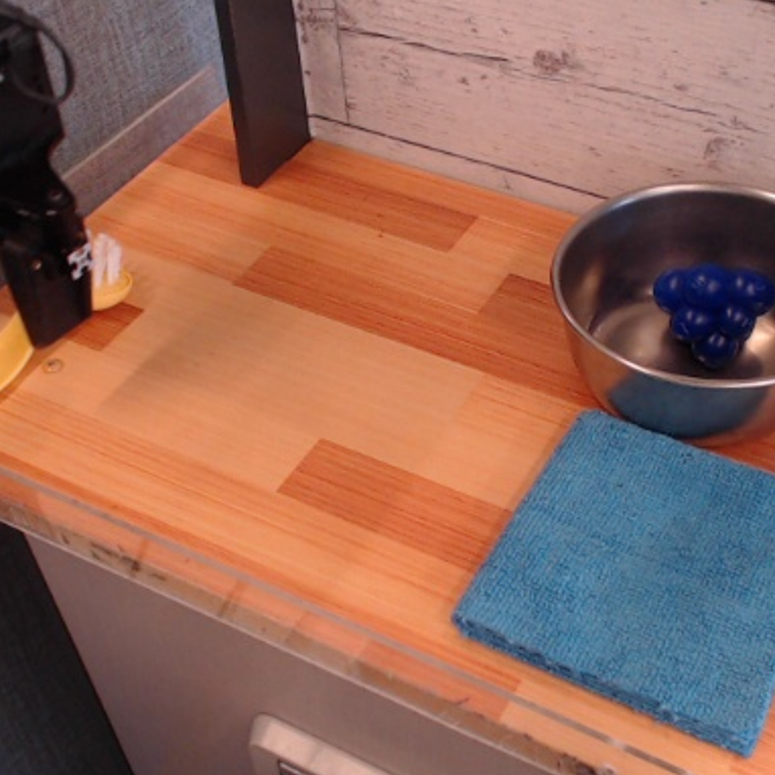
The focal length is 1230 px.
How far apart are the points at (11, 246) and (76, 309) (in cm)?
4.5
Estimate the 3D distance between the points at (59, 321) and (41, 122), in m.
0.072
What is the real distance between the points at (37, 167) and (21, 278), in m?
0.039
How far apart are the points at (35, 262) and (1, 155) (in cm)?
4.0
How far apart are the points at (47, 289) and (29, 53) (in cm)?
8.0
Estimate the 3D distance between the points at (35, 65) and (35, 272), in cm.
7.1
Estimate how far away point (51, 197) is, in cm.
41.4
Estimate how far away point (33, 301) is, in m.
0.434
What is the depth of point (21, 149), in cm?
43.3
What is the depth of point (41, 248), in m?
0.423
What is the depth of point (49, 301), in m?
0.448
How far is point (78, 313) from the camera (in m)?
0.462
